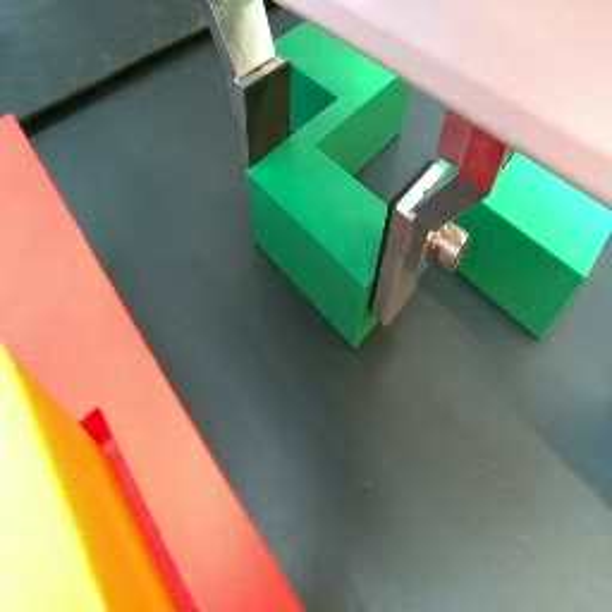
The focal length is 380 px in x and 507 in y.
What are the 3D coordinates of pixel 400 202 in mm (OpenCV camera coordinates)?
(31, -24, 113)

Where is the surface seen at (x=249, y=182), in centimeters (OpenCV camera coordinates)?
(-2.1, -4.1, 16.1)

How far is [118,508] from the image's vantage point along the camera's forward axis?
6.4cm

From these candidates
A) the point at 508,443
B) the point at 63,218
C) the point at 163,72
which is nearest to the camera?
the point at 63,218

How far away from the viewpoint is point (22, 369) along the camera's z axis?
55 mm

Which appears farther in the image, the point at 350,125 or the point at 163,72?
the point at 163,72

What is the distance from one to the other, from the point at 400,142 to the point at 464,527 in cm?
14.8

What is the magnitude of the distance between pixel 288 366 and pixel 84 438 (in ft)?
0.27

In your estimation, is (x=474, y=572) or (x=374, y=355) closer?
(x=474, y=572)

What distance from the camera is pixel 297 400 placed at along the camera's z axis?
0.14m

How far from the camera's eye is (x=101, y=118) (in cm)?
21.6

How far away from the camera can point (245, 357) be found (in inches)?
5.68

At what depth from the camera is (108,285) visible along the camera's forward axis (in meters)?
0.09

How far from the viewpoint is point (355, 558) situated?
0.370 feet

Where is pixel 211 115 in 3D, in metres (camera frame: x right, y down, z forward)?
(-0.051, -0.084, 0.216)

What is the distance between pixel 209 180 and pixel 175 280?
0.05 meters

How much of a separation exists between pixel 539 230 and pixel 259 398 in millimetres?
117

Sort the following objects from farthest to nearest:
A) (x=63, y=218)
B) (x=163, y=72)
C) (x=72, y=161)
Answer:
1. (x=163, y=72)
2. (x=72, y=161)
3. (x=63, y=218)

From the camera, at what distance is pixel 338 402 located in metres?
0.14

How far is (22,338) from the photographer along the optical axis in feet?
0.28

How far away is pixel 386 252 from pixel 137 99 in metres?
0.18

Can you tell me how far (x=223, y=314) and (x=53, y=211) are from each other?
0.07 metres

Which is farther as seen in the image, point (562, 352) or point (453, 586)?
point (562, 352)
